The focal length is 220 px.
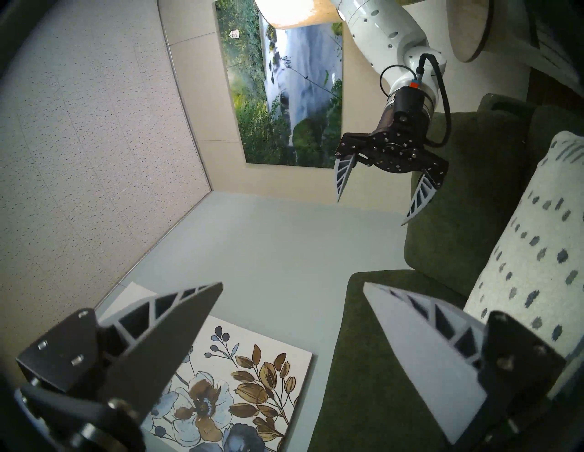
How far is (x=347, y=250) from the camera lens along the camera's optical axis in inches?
58.58

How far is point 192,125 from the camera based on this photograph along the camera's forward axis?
5.984 feet

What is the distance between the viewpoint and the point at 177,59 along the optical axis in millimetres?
1469

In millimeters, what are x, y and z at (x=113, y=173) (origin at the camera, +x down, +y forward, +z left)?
(-349, 1287, 1160)

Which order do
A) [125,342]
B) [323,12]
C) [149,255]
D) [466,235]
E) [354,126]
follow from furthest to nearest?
[149,255] → [354,126] → [323,12] → [466,235] → [125,342]

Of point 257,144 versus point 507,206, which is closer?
point 507,206

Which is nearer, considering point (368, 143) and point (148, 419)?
point (368, 143)

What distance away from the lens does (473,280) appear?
1.689 feet

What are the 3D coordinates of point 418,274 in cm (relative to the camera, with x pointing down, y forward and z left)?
(17.1, 76.8, -46.0)

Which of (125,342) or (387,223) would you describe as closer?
(125,342)

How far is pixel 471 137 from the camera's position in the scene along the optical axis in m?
0.429

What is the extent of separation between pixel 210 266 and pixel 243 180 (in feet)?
2.978

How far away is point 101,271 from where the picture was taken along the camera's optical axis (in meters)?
1.282

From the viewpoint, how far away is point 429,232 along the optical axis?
598mm

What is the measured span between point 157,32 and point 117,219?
4.594 feet

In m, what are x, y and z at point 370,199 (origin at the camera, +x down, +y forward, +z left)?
(-0.223, 1.746, -0.632)

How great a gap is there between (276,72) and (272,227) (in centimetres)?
107.6

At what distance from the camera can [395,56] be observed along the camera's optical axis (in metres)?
0.331

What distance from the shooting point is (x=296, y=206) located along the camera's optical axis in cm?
189.9

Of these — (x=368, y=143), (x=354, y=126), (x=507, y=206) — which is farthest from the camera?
(x=354, y=126)

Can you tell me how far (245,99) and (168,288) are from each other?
1396 mm

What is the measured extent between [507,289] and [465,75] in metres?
1.454

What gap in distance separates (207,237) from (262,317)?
83.0cm
